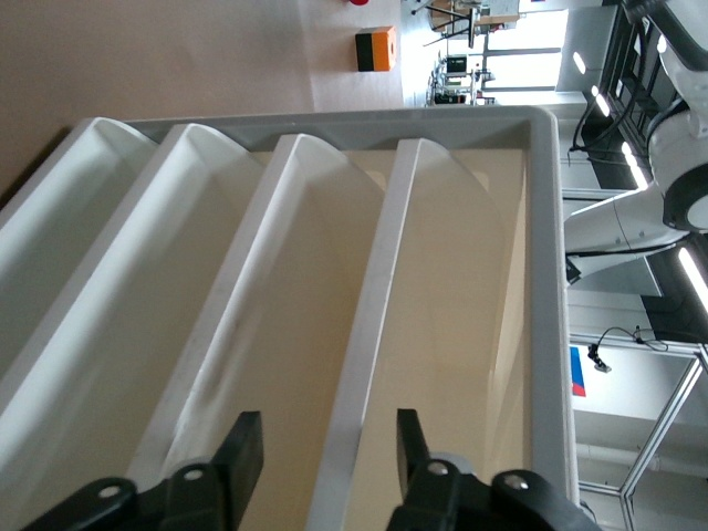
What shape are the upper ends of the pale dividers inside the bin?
Rounded, curved
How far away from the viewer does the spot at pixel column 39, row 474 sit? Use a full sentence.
In this image, the depth of the spot at pixel column 39, row 474 is roughly 18.0 cm.
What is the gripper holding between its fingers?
Nothing
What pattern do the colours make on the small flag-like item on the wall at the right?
Plain bands of colour
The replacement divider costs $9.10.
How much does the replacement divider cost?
The replacement divider costs $9.10.
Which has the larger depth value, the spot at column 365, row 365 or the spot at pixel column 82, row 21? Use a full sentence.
Between the spot at column 365, row 365 and the spot at pixel column 82, row 21, the object deeper in the scene is the spot at pixel column 82, row 21.
